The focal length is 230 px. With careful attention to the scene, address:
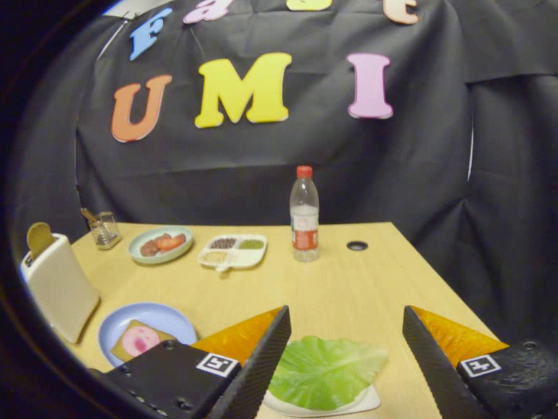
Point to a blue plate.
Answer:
[159, 317]

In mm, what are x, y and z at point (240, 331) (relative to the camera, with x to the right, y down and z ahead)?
(-27, 75, 111)

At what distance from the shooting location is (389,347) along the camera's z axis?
9.40 inches

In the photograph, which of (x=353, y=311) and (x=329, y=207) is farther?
(x=329, y=207)

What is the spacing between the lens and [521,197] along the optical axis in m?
0.405

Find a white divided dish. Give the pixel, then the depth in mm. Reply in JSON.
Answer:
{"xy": [233, 251], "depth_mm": 556}

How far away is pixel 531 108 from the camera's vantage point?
292 mm

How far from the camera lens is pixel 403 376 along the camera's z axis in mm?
182

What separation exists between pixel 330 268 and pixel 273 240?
203 millimetres

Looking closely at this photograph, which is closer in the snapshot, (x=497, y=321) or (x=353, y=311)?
(x=353, y=311)

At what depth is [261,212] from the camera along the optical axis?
33.52 inches

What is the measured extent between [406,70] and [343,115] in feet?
1.050

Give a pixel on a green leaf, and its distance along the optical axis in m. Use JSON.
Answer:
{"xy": [328, 370], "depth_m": 0.210}

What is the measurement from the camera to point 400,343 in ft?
0.788

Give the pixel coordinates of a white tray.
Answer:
(365, 402)

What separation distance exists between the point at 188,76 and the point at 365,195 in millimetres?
906

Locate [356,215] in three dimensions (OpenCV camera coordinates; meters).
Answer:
(0.289, 0.027, 0.833)

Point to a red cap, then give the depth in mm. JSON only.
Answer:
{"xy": [304, 173], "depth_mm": 462}

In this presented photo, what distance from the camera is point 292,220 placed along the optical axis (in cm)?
49.5

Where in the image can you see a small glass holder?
[103,229]

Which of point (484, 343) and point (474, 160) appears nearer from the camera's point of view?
point (484, 343)

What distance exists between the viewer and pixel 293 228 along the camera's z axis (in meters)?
0.497

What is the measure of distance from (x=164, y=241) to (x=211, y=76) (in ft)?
2.183
